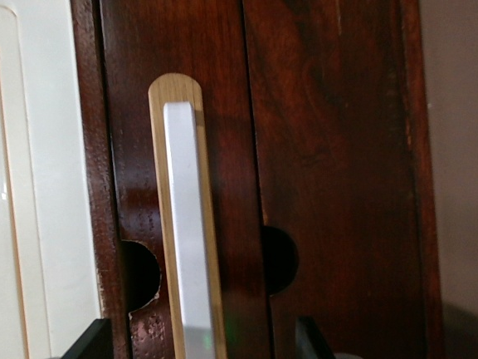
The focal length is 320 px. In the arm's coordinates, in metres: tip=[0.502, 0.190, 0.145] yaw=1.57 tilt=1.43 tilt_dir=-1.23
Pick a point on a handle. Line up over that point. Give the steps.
Handle: at (189, 248)
Spot straight below the gripper: (462, 273)
Gap right in the image ~ -0.005 m
Gap up in the image ~ 0.033 m
Image right, in the arm's axes = (cos(yaw), sin(yaw)) = (cos(1.57), sin(1.57)) = (0.001, 1.000)
Image up, in the arm's axes = (-sin(yaw), cos(yaw)) = (-1.000, 0.001)
Move = gap right * image right + gap up * image up = -0.005 * (0.001, 1.000) + 0.033 * (-1.000, 0.001) = (-0.033, -0.005) m
New position = tip + move = (0.502, 0.190) + (-0.033, -0.005) = (0.469, 0.185) m
Distance to move = sqrt((-0.033)**2 + (-0.005)**2) = 0.033 m
Lined up to begin with (within 0.02 m)? 0.033 >= 0.02, so no
